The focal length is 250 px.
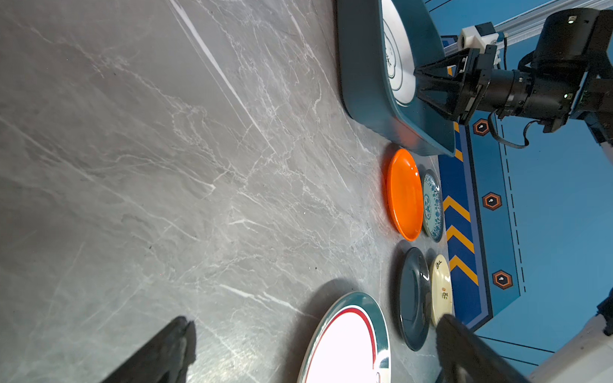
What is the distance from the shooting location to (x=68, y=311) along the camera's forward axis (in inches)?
4.97

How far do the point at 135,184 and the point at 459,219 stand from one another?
0.81 metres

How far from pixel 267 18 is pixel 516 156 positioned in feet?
2.36

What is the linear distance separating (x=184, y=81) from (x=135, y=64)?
0.03 m

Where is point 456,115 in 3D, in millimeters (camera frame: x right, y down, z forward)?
(243, -116, 396)

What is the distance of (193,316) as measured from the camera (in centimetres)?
16.9

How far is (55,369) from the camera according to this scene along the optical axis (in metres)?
0.12

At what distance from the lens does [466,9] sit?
58.6 cm

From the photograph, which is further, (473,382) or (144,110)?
(144,110)

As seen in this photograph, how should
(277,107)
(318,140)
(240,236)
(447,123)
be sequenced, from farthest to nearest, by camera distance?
(447,123) → (318,140) → (277,107) → (240,236)

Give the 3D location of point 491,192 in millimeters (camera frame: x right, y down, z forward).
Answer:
(515, 3, 679)

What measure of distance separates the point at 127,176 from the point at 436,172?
2.296ft

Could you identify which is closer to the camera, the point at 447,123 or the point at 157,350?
the point at 157,350

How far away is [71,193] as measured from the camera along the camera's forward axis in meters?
0.13

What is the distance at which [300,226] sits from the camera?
0.827ft

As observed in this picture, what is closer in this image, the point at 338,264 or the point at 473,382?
the point at 473,382

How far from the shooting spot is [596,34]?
0.29 m

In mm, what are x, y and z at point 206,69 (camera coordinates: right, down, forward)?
(-75, -87, 192)

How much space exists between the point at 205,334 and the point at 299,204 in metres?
0.13

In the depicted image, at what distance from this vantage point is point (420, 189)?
19.51 inches

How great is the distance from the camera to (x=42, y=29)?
0.13 meters

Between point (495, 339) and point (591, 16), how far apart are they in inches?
27.76

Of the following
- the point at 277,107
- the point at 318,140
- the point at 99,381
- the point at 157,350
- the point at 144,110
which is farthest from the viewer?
the point at 318,140
